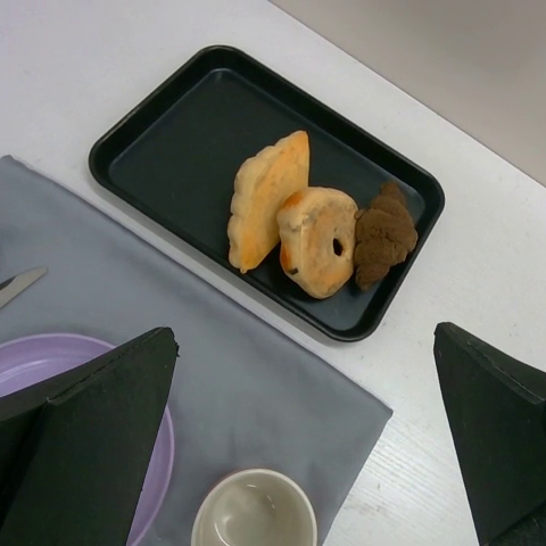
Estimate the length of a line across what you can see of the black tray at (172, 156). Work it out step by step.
Actual size ≈ 33.7 cm
Edges: (143, 100), (405, 272)
Size in pixels = sqrt((405 - 143)^2 + (272 - 100)^2) = 313 px
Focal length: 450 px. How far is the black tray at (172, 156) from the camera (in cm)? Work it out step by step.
Distance from the camera = focal length * actual size / size in pixels = 450 * 33.7 / 313 = 48.5 cm
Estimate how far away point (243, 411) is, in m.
0.408
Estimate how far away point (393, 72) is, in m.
0.593
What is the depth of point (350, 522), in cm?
39.7
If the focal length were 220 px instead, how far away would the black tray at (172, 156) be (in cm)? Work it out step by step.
Distance from the camera = focal length * actual size / size in pixels = 220 * 33.7 / 313 = 23.7 cm
